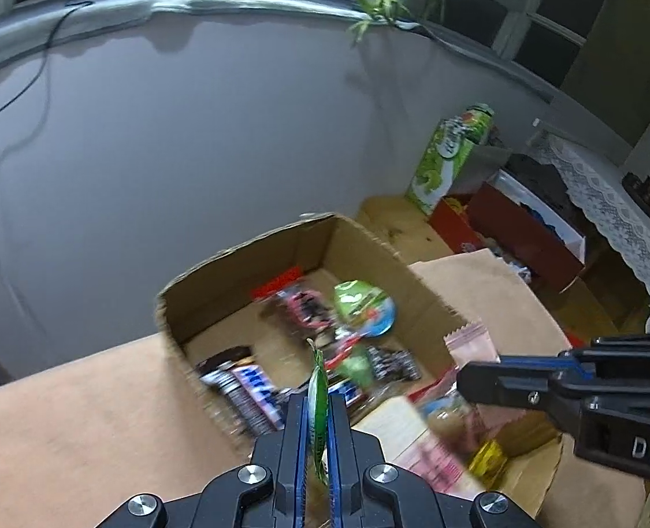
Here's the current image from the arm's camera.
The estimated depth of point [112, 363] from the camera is 213 millimetres.
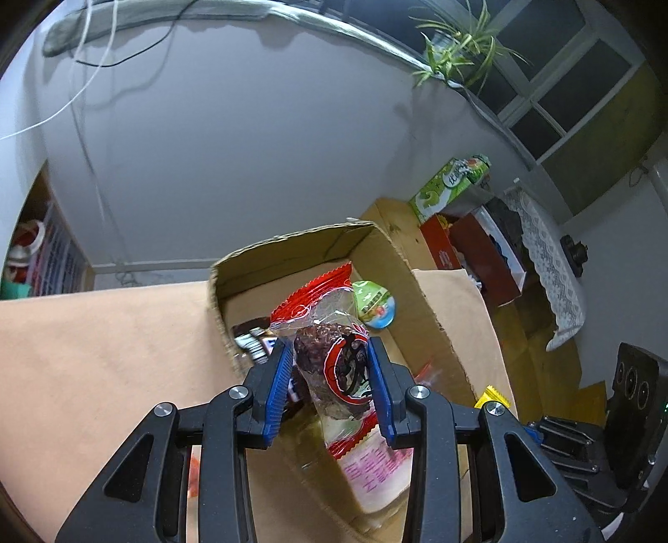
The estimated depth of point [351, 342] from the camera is 110 millimetres.
